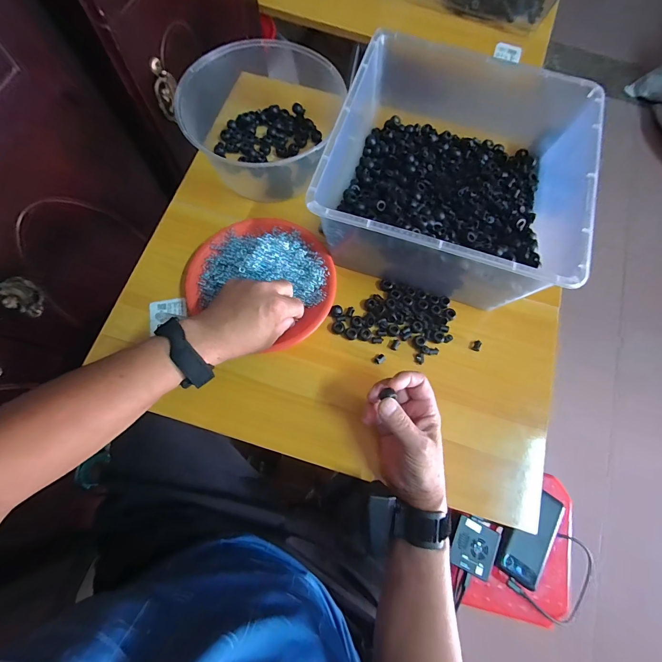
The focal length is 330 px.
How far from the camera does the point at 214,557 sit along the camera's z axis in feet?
1.222

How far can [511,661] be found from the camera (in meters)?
0.802

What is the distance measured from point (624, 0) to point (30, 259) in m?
2.135

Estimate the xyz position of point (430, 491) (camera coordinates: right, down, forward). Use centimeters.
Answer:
(10.3, 16.6, 34.7)

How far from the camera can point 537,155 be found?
49.8 cm

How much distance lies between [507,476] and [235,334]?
0.406 m

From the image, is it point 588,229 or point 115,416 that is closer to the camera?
point 115,416

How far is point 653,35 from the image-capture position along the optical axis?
1.260m

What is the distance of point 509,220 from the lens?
0.453 meters

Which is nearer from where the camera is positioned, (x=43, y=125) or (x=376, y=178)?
(x=43, y=125)

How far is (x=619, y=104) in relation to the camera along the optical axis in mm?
1202

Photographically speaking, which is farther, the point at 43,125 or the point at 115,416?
the point at 43,125

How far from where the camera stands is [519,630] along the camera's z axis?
812mm

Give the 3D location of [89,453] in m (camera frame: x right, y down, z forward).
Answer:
(-0.227, 0.115, 0.314)

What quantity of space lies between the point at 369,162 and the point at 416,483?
17.34 inches

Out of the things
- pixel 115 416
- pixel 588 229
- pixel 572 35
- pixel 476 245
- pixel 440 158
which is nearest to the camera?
pixel 115 416

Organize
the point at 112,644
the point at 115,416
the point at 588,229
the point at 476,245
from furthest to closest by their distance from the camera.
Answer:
the point at 476,245
the point at 588,229
the point at 115,416
the point at 112,644

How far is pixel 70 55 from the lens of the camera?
378 millimetres

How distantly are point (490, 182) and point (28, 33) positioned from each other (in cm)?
55.4

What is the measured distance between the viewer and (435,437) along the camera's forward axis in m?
0.356

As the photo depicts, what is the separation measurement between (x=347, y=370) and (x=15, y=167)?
0.449m

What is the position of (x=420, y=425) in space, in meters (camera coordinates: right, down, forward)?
(0.097, 0.102, 0.362)

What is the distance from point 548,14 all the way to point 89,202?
2.784 feet
